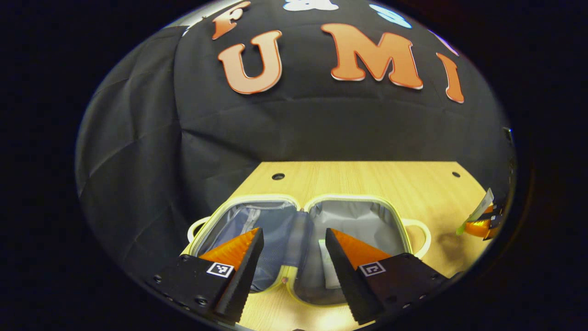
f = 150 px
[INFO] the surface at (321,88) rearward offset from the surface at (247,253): 34.7 cm
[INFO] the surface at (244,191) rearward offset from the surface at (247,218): 18.1 cm
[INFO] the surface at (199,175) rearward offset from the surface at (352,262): 60.7 cm
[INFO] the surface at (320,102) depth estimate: 47.4 cm
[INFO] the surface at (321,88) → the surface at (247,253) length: 53.5 cm
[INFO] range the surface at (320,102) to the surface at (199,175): 72.2 cm
